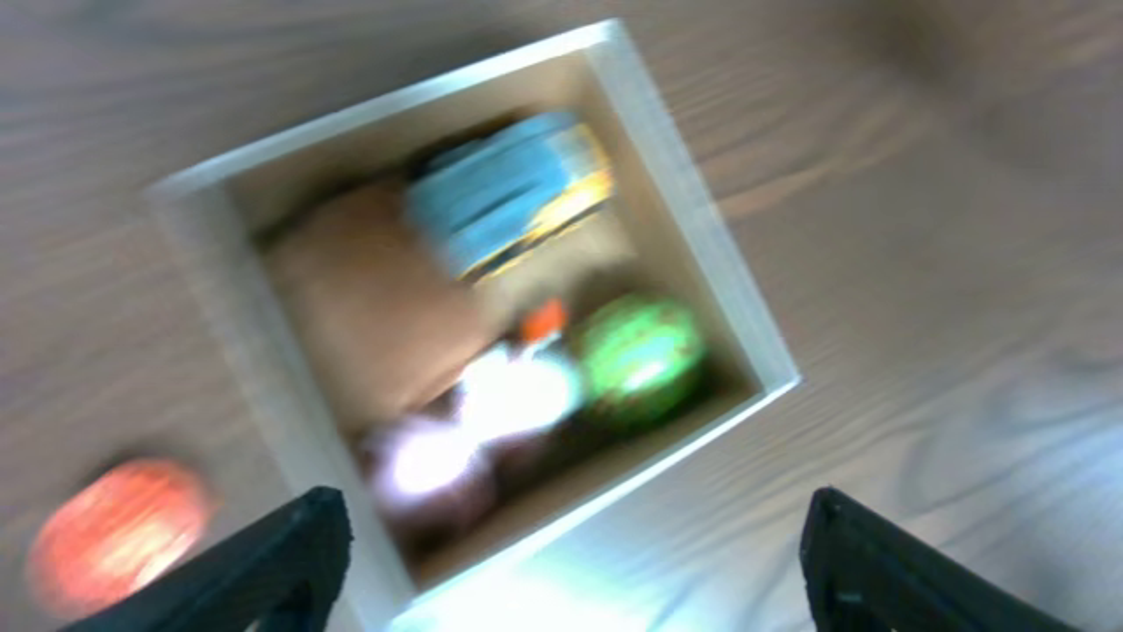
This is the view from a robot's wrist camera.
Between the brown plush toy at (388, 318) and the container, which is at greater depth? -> container
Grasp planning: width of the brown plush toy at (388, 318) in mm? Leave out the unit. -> 66
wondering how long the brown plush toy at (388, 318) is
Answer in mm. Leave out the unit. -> 98
